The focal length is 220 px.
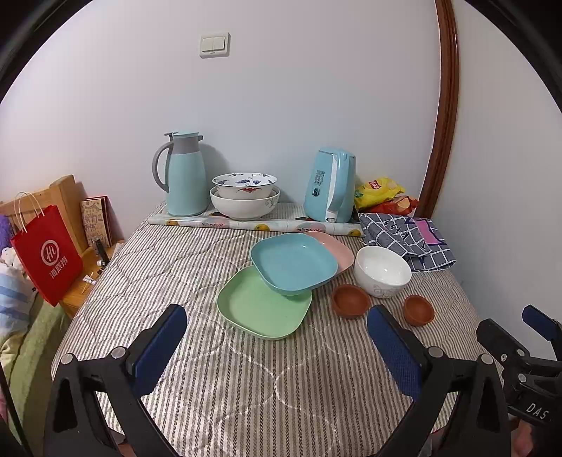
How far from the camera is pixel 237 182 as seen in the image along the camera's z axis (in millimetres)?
650

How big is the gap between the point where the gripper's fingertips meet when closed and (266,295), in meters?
0.25

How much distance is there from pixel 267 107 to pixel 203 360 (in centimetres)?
64.4

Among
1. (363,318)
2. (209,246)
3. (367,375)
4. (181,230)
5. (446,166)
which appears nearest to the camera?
(367,375)

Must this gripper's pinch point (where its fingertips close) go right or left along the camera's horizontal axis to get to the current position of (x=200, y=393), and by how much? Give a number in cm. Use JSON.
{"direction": "left", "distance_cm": 10.3}

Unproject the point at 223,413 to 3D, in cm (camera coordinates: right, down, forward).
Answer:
(-6.9, 21.6, 20.7)

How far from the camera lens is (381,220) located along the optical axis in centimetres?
53.4

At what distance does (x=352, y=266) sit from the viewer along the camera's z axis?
1.519 feet

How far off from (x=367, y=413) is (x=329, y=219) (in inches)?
18.56

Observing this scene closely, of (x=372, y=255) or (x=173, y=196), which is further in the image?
(x=173, y=196)

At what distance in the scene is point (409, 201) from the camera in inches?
21.72

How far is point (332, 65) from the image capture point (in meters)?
0.47

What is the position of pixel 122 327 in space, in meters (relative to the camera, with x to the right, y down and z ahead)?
(-0.268, 0.143, 0.282)

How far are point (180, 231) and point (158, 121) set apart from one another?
38.8cm

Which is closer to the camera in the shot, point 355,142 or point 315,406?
point 315,406

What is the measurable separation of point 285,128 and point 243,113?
136 millimetres

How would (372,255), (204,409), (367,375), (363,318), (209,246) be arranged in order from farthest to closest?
1. (209,246)
2. (372,255)
3. (363,318)
4. (367,375)
5. (204,409)

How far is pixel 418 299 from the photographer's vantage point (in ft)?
1.16

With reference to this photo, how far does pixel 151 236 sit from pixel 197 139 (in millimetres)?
294

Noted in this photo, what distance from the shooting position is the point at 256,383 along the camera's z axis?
0.25m

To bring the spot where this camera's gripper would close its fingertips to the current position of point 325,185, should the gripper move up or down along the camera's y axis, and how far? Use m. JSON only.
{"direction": "up", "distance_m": 0.189}

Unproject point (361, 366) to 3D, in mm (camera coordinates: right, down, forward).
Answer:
(128, 185, 272)

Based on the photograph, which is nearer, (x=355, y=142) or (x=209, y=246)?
(x=209, y=246)

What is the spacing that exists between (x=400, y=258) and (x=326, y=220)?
0.23 meters

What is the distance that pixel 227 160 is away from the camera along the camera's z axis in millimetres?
638

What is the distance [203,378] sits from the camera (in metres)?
0.24

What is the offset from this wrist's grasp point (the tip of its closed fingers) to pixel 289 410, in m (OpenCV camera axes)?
(0.015, 0.179, 0.088)
